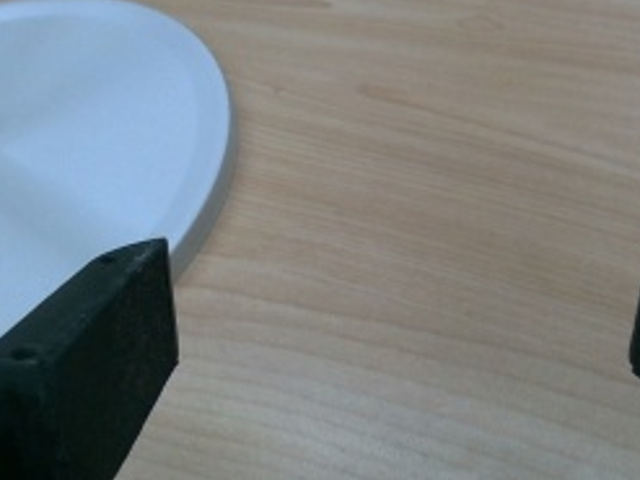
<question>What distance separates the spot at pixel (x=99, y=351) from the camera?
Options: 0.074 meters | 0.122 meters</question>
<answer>0.074 meters</answer>
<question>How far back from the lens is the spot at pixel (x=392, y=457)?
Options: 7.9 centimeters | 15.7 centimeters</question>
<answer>15.7 centimeters</answer>
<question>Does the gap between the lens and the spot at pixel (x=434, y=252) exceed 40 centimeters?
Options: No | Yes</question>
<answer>No</answer>
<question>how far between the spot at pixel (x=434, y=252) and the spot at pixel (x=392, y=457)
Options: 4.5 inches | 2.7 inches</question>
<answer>2.7 inches</answer>
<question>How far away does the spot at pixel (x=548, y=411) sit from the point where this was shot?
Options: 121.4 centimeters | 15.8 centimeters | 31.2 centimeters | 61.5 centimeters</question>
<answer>15.8 centimeters</answer>
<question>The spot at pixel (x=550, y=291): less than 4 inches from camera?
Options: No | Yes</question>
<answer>No</answer>
